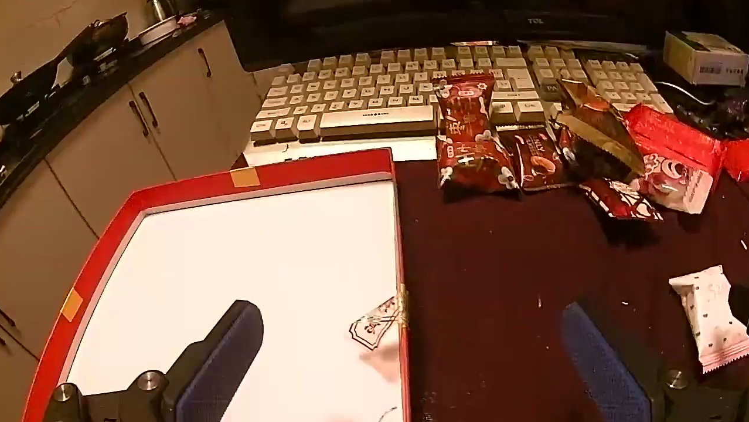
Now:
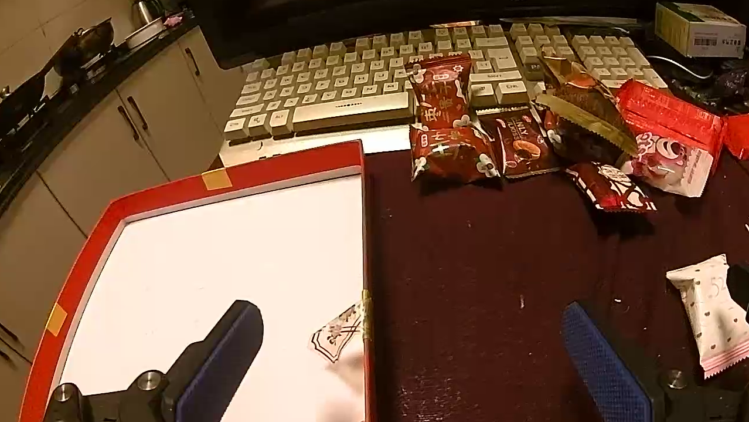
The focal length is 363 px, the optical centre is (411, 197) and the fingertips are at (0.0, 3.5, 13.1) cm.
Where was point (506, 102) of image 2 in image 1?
[523, 120]
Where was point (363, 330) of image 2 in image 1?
[402, 320]
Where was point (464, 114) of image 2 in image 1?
[486, 129]
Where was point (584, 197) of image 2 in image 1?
[596, 209]
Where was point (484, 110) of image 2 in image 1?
[504, 127]
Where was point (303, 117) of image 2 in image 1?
[331, 123]
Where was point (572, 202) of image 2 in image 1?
[584, 214]
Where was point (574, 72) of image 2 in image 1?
[590, 95]
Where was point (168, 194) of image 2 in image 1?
[193, 188]
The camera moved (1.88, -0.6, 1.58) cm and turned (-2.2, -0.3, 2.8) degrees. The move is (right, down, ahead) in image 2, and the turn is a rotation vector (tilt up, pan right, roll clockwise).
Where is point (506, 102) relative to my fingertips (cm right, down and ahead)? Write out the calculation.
In image 1: (523, 120)
Lens distortion: too large to triangulate
Estimated depth: about 28.5 cm
Right of the camera: about 7.8 cm
Down from the camera: about -7.9 cm
Offset = (right, down, depth) - fingertips = (7.8, -7.9, 28.5) - (0.0, 3.5, 13.1) = (7.8, -11.4, 15.4) cm
Between the fingers? no
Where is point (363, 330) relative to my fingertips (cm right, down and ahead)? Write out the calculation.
In image 1: (402, 320)
Lens distortion: small
Without the rotation = (402, 320) rotated by (2.2, 0.3, -2.8) degrees = (410, 305)
Disparity in x = 410 - 363 = 47 px
Pixels from centre = 410 - 411 = -1 px
Depth = (focal length * move right - pixels from centre * move ahead) / disparity = (363 * 1.88 - (-1) * 1.58) / 47 = (682.44 - (-1.58)) / 47 = 684.02 / 47 = 14.6 cm
Right of the camera: about -2.0 cm
Down from the camera: about 5.6 cm
Offset = (right, down, depth) - fingertips = (-2.0, 5.6, 14.6) - (0.0, 3.5, 13.1) = (-2.0, 2.1, 1.5) cm
Between the fingers? no
